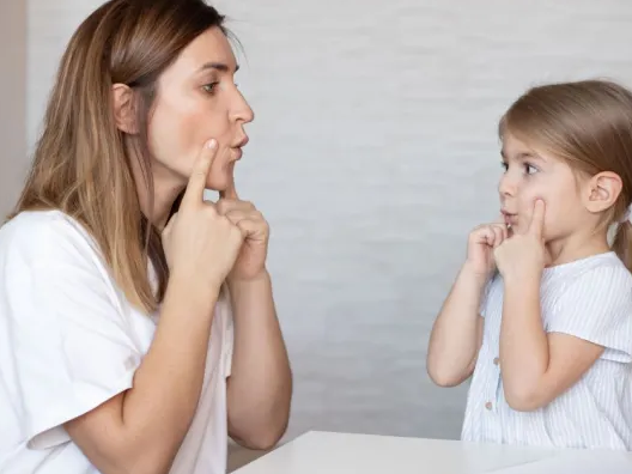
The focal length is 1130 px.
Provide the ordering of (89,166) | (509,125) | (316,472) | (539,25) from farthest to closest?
(539,25)
(509,125)
(89,166)
(316,472)

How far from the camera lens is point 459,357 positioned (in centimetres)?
168

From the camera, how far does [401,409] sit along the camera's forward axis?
3312mm

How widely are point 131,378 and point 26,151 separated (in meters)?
2.29

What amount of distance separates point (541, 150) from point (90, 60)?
0.63 m

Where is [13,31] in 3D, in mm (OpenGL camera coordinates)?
(-888, 604, -3356)

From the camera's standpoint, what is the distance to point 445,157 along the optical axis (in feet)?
10.7

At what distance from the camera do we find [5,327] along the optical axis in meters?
1.31

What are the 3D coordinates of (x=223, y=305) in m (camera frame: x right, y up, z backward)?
(-0.13, -0.10, -1.61)

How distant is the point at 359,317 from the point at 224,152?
75.4 inches

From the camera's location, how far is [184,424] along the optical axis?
127cm

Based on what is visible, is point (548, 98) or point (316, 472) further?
point (548, 98)

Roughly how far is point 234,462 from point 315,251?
1568 millimetres

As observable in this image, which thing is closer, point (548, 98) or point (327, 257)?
point (548, 98)

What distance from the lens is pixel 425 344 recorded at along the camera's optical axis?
3.28m

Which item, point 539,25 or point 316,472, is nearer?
point 316,472

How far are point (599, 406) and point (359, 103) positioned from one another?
1.92 meters

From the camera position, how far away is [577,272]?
61.8 inches

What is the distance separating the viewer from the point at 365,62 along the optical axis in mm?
3315

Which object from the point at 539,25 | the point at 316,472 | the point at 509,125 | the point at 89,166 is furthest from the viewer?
the point at 539,25

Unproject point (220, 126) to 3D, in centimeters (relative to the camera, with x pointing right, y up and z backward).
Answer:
(-12, 14, -147)

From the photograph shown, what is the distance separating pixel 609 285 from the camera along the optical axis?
5.05 feet

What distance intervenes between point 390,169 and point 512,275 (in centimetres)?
181
